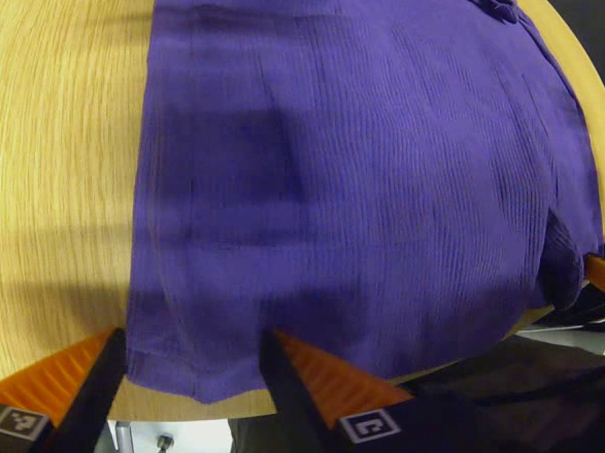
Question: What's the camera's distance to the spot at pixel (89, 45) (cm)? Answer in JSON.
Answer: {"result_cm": 11.9}

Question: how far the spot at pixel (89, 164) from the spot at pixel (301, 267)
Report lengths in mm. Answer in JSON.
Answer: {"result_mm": 108}

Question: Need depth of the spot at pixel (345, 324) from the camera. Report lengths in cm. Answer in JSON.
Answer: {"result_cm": 14.7}

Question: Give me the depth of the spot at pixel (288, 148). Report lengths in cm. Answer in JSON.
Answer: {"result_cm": 14.3}

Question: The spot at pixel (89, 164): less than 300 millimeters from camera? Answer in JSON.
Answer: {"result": true}

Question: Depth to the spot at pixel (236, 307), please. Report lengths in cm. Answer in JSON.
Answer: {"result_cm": 13.2}

